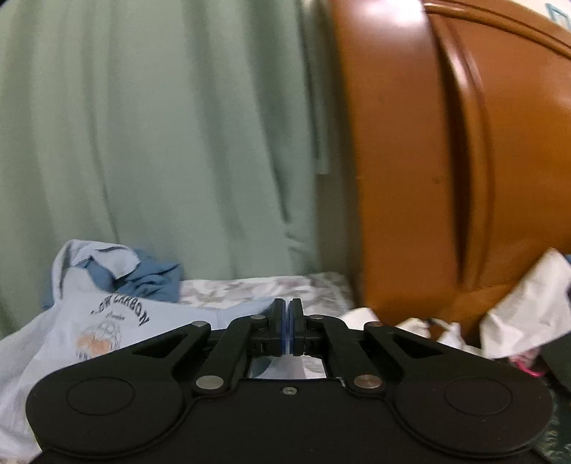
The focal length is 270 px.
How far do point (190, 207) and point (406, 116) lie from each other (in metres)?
0.412

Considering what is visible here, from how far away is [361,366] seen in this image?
0.061 metres

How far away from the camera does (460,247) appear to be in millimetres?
305

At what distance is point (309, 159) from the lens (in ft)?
1.402

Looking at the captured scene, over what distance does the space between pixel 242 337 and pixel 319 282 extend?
415 mm

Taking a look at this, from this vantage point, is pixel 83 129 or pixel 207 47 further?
pixel 83 129

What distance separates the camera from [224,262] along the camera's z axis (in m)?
0.551

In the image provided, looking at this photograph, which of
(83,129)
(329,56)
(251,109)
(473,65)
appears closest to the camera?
(473,65)

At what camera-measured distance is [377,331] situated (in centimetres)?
8.2

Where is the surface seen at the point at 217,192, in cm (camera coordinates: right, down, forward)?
(-12.9, -7.5, 50.1)

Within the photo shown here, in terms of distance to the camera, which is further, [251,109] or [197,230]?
[197,230]

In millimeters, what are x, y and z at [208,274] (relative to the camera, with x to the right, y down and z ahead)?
(-162, 89, 552)

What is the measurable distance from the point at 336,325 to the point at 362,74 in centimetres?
31.3

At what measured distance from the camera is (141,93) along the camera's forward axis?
423mm

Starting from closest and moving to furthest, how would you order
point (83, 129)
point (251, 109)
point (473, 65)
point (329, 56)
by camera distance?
point (473, 65) → point (329, 56) → point (251, 109) → point (83, 129)

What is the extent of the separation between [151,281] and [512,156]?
0.634 m

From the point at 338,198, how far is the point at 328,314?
0.202m

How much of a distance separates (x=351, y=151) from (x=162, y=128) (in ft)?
1.168

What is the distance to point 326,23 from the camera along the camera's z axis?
0.315 m

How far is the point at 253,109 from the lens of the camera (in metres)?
0.411

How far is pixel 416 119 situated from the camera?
0.290 meters

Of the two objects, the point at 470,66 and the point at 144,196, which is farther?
the point at 144,196

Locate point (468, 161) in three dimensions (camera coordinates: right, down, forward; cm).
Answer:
(22.0, -8.6, 26.5)
